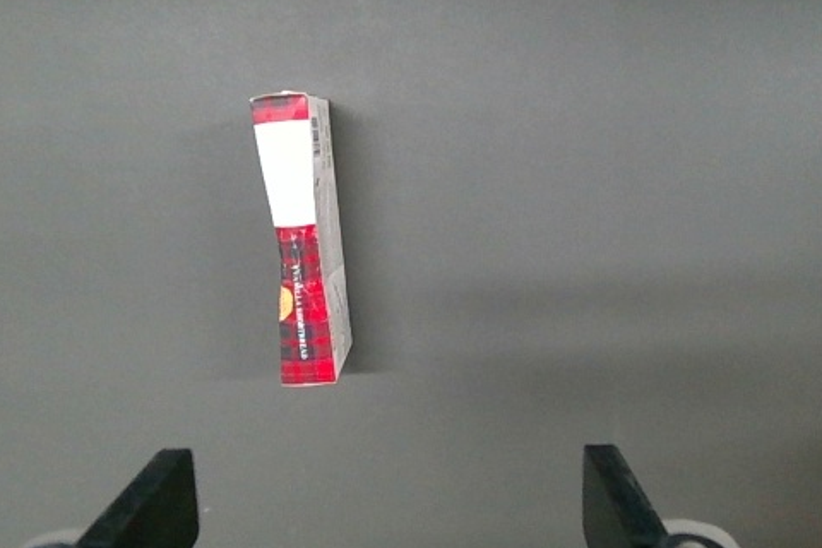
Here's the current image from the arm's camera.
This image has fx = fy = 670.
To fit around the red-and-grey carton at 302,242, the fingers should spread 5 centimetres.
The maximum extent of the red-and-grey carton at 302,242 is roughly 21 centimetres.
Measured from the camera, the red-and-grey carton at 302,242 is 47 centimetres away.
